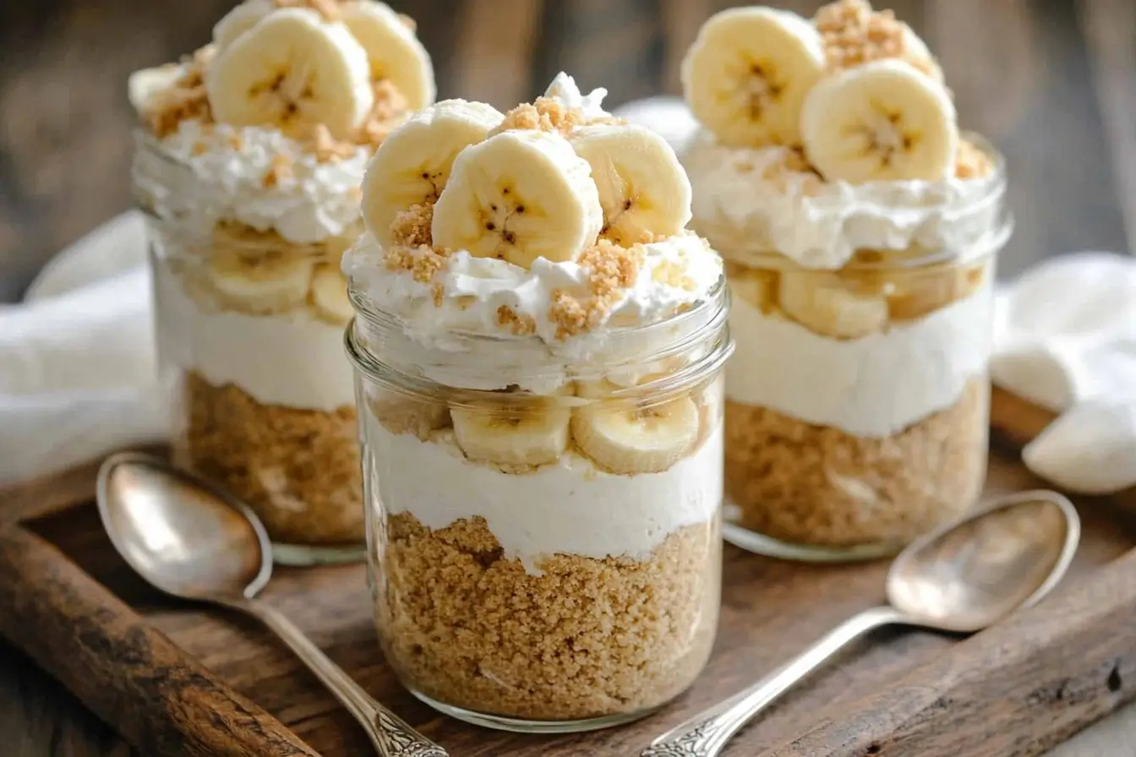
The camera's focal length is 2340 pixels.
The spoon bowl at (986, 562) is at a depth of 56.1 centimetres.
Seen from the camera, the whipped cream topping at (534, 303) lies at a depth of 45.8 centimetres.
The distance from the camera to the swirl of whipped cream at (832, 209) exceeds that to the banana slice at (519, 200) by 7.9 centimetres.
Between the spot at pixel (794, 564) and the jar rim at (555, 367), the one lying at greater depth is the spot at pixel (794, 564).
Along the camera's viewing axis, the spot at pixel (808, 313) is 55.0 centimetres out.
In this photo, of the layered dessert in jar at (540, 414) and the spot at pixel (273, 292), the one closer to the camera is the layered dessert in jar at (540, 414).
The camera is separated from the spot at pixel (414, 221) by 47.6 centimetres.
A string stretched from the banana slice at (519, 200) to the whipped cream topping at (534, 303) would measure 2.1 centimetres.
